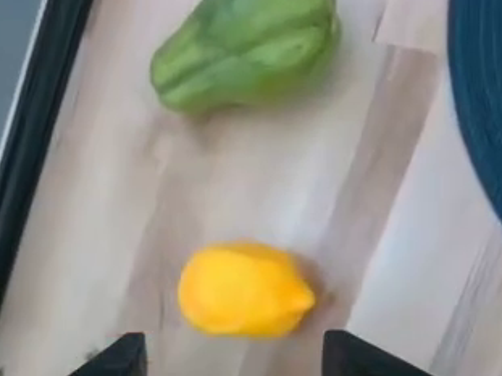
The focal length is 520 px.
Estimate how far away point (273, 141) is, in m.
0.292
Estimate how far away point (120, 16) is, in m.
0.340
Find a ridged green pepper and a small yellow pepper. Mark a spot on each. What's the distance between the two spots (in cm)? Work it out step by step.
Ridged green pepper: pixel (247, 37), depth ≈ 24.2 cm
Small yellow pepper: pixel (247, 292), depth ≈ 25.1 cm
Difference in the image plane ≈ 11.9 cm
Depth difference = 25.1 - 24.2 = 0.9 cm
Total distance = √(difference in the image plane² + depth difference²) = √(11.9² + 0.9²) = 11.9 cm
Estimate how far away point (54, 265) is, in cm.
36.0
